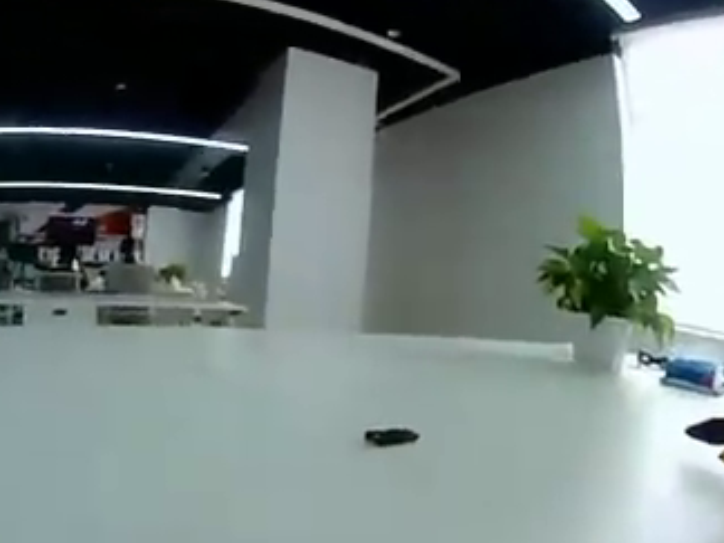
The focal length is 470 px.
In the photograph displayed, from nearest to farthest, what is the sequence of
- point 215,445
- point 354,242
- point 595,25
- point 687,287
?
point 215,445 < point 687,287 < point 595,25 < point 354,242

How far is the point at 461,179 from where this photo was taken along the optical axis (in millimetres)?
3456

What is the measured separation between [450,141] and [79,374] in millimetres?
3494

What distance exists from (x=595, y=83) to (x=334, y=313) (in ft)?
7.82

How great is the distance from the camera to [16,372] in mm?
410

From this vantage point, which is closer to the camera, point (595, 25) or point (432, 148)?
point (595, 25)

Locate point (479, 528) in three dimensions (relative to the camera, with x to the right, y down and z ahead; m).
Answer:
(0.065, 0.130, 0.215)

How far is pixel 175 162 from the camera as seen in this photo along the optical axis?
515.9cm

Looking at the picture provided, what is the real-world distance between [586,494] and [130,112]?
4831 mm

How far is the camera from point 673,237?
2.16 meters

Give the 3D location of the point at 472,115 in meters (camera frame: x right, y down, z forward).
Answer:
(0.857, -1.210, 3.421)

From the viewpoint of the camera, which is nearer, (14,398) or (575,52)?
(14,398)

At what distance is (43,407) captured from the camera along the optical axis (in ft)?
1.02

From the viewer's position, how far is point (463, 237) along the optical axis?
3374 mm

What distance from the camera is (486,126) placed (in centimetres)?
329.8

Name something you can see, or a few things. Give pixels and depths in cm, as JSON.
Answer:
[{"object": "white pillar", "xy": [311, 202], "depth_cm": 321.3}, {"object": "white table", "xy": [191, 535], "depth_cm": 17.6}, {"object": "potted plant", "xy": [606, 293], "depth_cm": 100.0}, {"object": "small black buckle", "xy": [394, 439], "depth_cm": 34.5}]

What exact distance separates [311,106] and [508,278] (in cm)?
177.8

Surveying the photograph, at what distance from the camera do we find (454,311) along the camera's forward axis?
11.031ft
